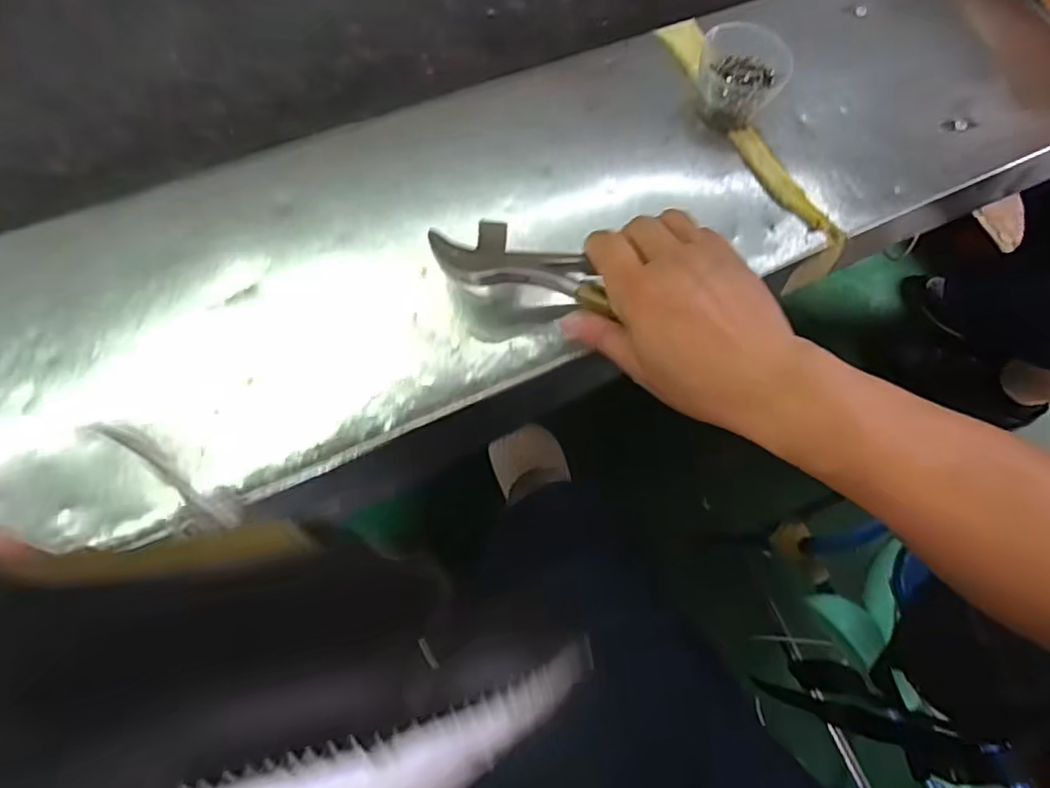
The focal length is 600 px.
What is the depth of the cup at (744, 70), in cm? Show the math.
Opposite edges: (735, 21), (735, 131)
Real size ≈ 7.9 cm
Size in pixels = 131 − 21 = 110 px
Distance = focal length × real size / size in pixels = 600 × 7.9 / 110 = 43.1 cm
